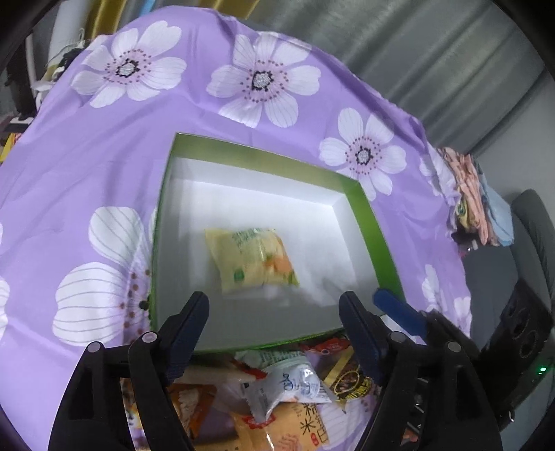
How much distance separates the camera from the spot at pixel (239, 214)?
Answer: 25.8 centimetres.
nearer the camera? the spot at pixel (293, 335) or the spot at pixel (112, 226)
Answer: The spot at pixel (112, 226).
Distance of the yellow-green snack packet at pixel (250, 257) from the lens?
Answer: 20.1 centimetres.
Point to the green-rimmed box.
Answer: (364, 212)
